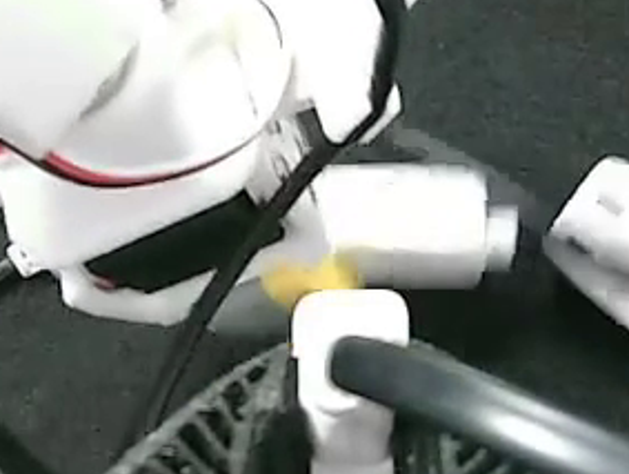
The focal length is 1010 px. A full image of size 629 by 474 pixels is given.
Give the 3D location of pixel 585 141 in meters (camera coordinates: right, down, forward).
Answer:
(0.076, -0.027, 0.276)

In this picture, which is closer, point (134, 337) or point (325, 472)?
point (325, 472)

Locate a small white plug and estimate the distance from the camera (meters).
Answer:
(350, 441), 0.129 meters

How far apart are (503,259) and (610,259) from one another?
0.087 feet

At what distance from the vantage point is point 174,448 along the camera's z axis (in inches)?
4.44

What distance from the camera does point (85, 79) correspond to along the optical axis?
0.144m

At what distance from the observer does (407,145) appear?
28.1 centimetres

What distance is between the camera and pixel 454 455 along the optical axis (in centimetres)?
10.8

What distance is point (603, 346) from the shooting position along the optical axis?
0.802ft

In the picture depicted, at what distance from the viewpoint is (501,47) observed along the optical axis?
29.7 centimetres

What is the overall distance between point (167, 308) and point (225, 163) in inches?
1.71

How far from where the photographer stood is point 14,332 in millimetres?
264

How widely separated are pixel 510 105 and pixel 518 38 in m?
0.025

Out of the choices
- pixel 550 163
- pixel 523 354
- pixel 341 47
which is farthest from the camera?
pixel 550 163

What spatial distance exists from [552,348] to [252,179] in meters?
0.110

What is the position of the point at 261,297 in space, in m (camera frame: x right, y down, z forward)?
(-0.010, 0.012, 0.199)

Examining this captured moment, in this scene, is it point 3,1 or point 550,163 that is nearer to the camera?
point 3,1

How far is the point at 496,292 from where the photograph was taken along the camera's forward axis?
0.837 feet
